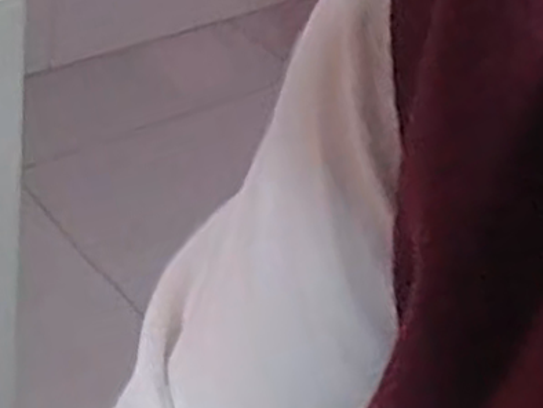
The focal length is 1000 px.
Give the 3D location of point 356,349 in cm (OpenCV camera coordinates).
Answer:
(1.8, 3.1, 22.8)

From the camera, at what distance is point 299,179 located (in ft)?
0.79

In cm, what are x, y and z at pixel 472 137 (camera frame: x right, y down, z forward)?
(3.6, -1.3, 19.0)

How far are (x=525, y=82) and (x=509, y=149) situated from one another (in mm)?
13

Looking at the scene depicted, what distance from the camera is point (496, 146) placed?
18.7cm

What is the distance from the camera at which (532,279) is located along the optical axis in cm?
18.9

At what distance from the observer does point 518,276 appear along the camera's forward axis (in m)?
0.19

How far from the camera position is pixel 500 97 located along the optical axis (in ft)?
0.61

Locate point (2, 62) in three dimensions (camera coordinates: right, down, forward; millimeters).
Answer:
(-146, -76, 526)

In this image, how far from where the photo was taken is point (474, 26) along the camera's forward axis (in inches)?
7.36

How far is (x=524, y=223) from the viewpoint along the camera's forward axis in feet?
0.62

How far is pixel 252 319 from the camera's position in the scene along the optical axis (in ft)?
0.82

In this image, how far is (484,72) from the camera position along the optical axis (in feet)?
0.61
